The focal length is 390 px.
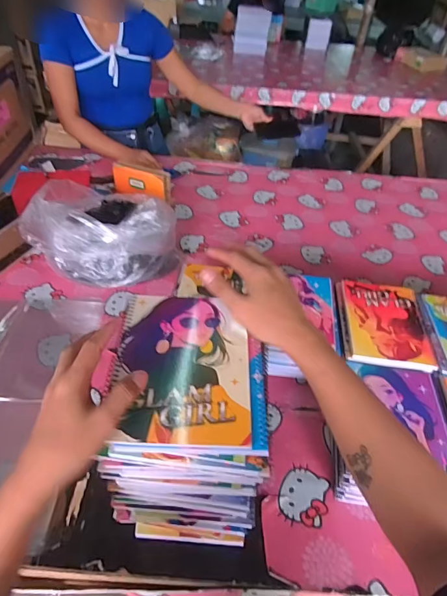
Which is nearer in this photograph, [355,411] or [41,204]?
[355,411]

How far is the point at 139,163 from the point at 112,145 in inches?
5.22

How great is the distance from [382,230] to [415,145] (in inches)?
68.91

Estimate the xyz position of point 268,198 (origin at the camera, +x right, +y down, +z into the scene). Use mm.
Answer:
(144, -315, 1254)

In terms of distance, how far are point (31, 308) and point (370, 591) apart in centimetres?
77.7

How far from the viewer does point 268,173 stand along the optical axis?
1373 millimetres

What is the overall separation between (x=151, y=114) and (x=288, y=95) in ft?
3.291

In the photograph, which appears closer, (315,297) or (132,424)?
(132,424)

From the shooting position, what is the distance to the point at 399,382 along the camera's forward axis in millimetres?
663

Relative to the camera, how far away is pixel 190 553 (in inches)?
21.41

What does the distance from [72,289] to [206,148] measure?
73.92 inches

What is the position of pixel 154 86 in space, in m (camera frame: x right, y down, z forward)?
(-0.374, -1.147, 2.133)

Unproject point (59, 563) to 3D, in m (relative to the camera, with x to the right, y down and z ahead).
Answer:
(-0.215, 0.349, 0.517)

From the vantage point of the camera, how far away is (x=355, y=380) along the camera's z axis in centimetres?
38.5

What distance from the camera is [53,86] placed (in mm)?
1281

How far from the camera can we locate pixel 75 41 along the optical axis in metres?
1.240

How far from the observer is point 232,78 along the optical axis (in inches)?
89.27

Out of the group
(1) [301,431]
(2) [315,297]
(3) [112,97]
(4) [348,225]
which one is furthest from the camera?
(3) [112,97]

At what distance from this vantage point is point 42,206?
81.4cm

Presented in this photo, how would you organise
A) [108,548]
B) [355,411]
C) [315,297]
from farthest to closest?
[315,297] → [108,548] → [355,411]

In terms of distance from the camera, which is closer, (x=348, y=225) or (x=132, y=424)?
(x=132, y=424)

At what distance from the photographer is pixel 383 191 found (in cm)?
134.9

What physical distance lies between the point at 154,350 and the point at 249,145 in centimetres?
231.0
